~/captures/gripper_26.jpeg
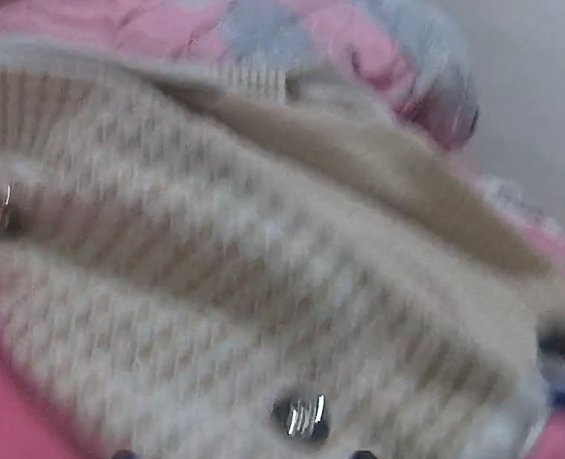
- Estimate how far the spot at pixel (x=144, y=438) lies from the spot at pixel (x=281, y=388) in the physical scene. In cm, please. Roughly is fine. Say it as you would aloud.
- Six centimetres
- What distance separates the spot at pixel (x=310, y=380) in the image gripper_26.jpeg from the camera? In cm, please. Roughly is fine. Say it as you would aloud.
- Twenty-two centimetres
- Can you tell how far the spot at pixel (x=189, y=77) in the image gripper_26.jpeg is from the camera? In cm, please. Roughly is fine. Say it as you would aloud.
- Fifty-eight centimetres
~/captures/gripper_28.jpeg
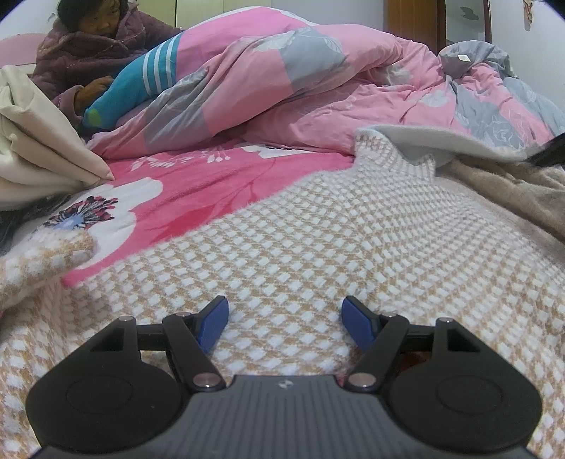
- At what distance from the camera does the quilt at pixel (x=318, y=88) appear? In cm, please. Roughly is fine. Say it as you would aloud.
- Forty-six centimetres
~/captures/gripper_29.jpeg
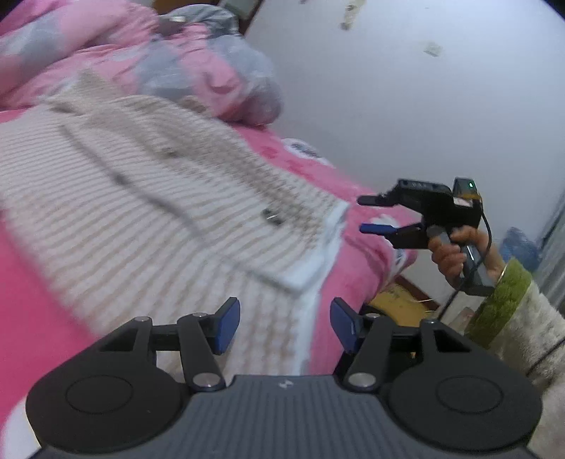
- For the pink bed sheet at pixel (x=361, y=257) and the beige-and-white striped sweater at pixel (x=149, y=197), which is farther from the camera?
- The pink bed sheet
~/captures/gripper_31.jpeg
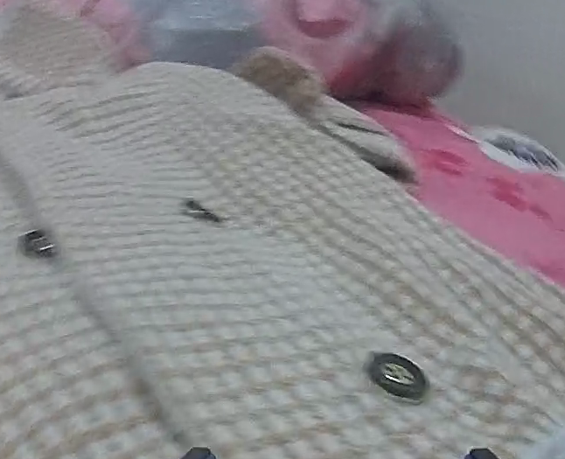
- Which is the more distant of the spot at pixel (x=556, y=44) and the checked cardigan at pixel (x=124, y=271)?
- The spot at pixel (x=556, y=44)
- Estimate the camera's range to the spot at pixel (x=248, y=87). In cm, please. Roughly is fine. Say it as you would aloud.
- Fifty-four centimetres
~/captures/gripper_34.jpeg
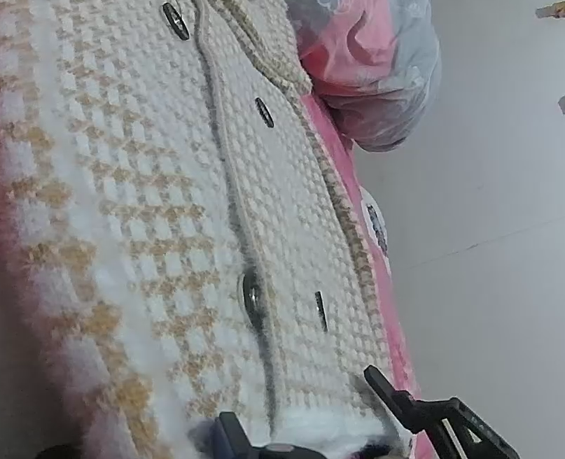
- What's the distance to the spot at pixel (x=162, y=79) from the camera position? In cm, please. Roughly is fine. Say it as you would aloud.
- Twenty-five centimetres
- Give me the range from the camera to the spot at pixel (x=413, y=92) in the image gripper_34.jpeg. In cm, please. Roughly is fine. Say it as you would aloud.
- Ninety-three centimetres
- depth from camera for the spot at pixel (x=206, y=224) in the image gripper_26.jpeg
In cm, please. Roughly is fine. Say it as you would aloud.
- Twenty-three centimetres
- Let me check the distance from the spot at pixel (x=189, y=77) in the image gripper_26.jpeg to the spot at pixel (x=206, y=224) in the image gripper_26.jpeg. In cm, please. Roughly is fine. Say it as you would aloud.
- Forty centimetres
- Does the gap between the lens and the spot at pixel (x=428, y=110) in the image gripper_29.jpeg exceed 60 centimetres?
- Yes
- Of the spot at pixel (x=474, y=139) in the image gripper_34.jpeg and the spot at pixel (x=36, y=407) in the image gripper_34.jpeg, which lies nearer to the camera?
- The spot at pixel (x=36, y=407) in the image gripper_34.jpeg
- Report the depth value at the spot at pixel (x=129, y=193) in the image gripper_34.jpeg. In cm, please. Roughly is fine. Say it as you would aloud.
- Seventeen centimetres
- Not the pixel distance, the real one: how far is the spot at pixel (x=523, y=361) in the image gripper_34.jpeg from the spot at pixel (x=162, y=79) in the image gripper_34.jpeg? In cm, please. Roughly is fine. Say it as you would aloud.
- One hundred fifty-nine centimetres
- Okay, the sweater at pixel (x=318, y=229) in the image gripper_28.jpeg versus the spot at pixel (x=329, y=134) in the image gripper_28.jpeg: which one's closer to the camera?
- The sweater at pixel (x=318, y=229) in the image gripper_28.jpeg
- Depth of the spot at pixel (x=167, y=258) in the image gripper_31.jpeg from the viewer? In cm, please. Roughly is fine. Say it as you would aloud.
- Thirty-three centimetres
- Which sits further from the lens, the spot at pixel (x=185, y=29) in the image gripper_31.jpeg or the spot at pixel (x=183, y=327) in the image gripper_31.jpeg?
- The spot at pixel (x=185, y=29) in the image gripper_31.jpeg
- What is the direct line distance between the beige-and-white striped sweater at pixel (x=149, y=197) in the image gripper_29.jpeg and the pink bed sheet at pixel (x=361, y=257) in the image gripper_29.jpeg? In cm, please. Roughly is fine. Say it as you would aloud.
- Twenty-nine centimetres
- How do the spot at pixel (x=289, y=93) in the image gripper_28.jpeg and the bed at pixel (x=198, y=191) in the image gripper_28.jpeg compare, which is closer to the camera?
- The bed at pixel (x=198, y=191) in the image gripper_28.jpeg
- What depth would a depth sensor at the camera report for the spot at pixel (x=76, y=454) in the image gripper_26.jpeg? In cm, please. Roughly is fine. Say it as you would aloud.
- Eighteen centimetres
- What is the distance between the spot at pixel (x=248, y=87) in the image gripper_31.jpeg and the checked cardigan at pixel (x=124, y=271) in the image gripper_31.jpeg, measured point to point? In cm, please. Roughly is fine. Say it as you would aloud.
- Twenty-seven centimetres
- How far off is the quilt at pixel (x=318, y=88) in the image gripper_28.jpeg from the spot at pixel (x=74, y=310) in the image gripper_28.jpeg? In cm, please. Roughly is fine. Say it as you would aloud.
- Fifty-three centimetres
